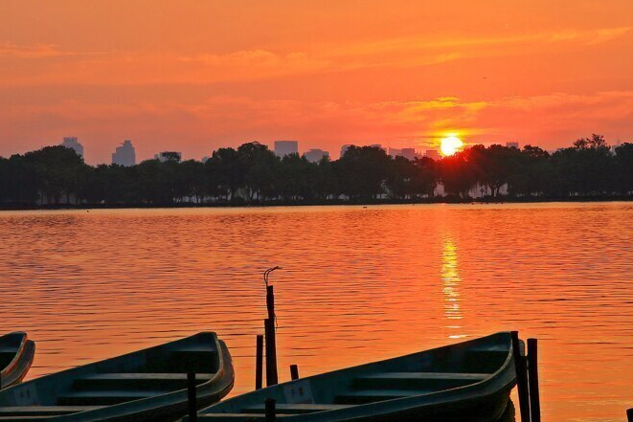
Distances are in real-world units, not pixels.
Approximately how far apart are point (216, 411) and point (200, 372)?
635cm

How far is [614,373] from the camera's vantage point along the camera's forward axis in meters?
33.9

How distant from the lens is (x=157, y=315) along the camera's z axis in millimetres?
52227

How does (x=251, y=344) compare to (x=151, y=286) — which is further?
(x=151, y=286)

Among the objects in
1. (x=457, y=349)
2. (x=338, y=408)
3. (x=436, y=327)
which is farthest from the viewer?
(x=436, y=327)

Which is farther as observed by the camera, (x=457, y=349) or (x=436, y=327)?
(x=436, y=327)

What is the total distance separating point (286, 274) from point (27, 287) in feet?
53.8

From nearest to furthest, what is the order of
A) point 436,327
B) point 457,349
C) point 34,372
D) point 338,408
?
point 338,408, point 457,349, point 34,372, point 436,327

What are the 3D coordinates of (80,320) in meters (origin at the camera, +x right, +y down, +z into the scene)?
(-9.35, 4.32, 50.44)

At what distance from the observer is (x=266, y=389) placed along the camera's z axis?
77.5 ft

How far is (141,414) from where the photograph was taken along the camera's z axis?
21924 mm

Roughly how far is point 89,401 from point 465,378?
7.60 m

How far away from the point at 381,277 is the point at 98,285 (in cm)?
1641

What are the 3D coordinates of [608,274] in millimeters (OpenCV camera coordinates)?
(16319, 3523, 70957)

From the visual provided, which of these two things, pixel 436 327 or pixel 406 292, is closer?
pixel 436 327

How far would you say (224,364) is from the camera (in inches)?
1081

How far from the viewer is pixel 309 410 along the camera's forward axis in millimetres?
22933

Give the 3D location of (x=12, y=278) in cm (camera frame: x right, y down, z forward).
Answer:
(-1827, 408, 7639)

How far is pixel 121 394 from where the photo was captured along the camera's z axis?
25.5 meters

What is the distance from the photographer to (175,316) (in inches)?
2033

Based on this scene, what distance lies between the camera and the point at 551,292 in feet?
199

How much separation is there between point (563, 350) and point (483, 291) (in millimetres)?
24436

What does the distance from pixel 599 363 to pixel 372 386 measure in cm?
1227
